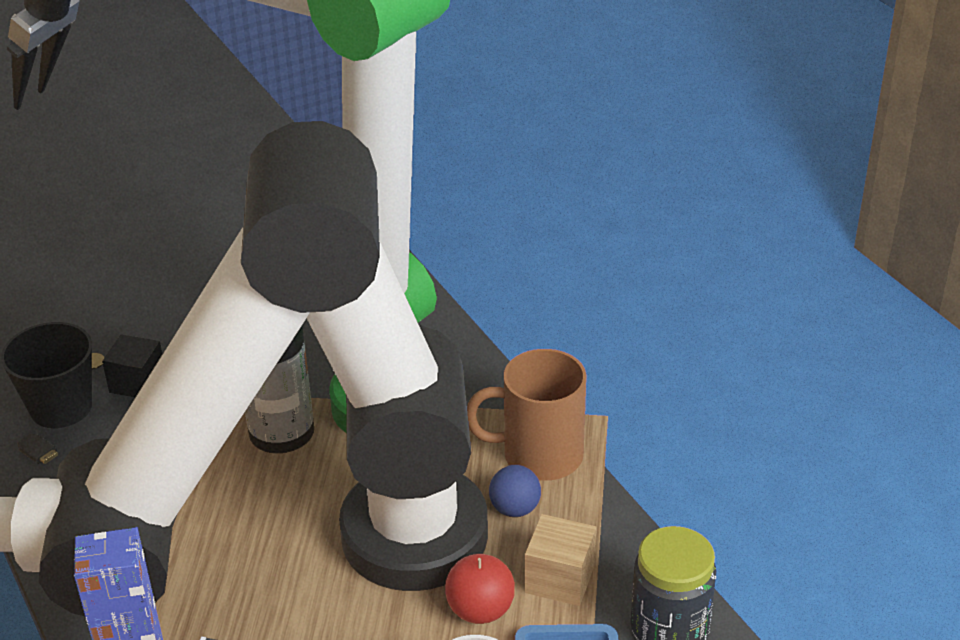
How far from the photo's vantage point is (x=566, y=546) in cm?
134.5

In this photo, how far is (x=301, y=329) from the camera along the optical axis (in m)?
1.450

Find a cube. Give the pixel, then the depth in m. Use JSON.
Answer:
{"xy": [130, 364], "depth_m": 1.554}

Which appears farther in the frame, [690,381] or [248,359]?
[690,381]

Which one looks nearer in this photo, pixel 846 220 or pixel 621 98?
pixel 846 220

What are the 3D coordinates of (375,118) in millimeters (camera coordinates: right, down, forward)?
(-87, -168, 1289)

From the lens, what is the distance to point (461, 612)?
1.320m

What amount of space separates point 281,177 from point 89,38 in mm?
1134

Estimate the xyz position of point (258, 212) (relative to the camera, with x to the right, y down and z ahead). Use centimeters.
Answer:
(-16.2, -7.9, 112.8)

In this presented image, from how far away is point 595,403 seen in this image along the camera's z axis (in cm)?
264.2

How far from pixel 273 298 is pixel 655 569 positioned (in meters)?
0.385

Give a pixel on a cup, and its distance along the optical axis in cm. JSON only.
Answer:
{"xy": [49, 359], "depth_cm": 157.2}

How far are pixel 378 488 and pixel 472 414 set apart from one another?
0.614 feet

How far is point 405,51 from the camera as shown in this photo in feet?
4.122

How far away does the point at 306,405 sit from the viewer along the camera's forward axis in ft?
4.918

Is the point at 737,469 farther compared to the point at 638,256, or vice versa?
the point at 638,256

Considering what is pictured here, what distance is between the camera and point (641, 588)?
1.279 metres

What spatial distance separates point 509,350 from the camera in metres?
2.754

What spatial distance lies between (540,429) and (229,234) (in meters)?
0.541
